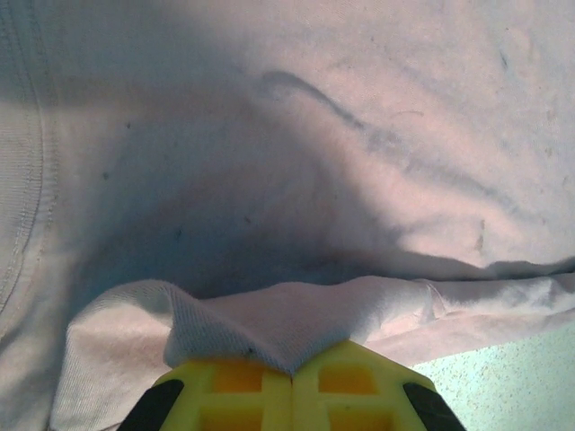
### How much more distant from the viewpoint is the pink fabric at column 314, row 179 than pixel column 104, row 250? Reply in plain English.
Roughly 1.5 inches.

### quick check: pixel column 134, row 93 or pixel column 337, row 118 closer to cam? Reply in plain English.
It's pixel column 134, row 93.

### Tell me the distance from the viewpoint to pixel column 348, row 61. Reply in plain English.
I'd say 6.7 inches.

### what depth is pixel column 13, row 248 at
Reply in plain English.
I'd estimate 5.1 inches.

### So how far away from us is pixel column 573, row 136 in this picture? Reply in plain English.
About 11.5 inches from the camera.

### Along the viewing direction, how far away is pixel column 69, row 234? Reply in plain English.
The camera is 5.4 inches from pixel column 69, row 234.

